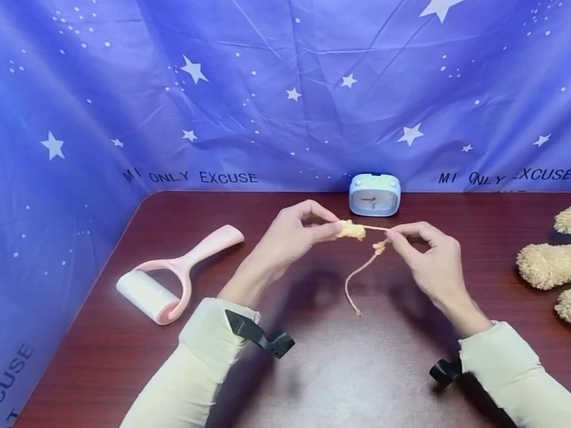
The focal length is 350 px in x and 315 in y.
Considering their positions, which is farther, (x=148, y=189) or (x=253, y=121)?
(x=148, y=189)

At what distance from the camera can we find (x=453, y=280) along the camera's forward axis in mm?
377

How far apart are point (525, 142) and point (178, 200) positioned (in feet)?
2.22

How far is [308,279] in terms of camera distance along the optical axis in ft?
1.85

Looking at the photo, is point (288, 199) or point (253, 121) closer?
point (253, 121)

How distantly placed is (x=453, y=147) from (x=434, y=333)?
1.156 ft

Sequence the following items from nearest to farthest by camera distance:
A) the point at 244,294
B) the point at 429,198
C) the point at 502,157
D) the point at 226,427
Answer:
the point at 244,294, the point at 226,427, the point at 502,157, the point at 429,198

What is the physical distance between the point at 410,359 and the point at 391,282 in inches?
5.46

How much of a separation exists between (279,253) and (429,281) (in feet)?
0.59

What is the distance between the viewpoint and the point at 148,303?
0.56 metres

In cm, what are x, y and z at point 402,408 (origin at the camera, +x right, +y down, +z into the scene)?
(14.7, 27.5, 41.2)

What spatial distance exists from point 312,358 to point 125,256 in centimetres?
38.0

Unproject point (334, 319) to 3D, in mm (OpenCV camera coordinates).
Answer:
(73, 176, 514)

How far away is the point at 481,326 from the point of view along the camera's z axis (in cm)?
35.3

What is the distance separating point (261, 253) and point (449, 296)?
8.73 inches

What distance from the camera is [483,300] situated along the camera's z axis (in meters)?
0.49

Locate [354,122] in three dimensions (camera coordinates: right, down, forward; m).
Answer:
(0.105, -0.155, 0.535)

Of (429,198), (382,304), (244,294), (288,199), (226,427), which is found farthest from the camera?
(288,199)

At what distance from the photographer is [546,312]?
455mm

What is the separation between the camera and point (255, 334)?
358 millimetres

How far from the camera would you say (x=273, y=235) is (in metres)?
0.41

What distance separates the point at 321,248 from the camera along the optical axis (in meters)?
0.60

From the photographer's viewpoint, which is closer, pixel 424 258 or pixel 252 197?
pixel 424 258
